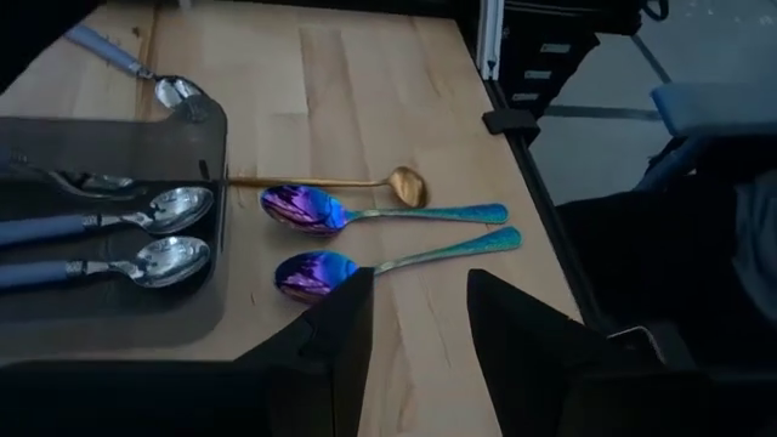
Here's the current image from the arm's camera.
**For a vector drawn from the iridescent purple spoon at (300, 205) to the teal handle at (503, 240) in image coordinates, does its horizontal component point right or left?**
Right.

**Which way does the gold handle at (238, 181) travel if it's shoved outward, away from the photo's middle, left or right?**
Left.

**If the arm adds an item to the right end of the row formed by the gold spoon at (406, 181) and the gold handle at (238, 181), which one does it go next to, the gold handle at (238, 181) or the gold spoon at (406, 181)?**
The gold spoon.

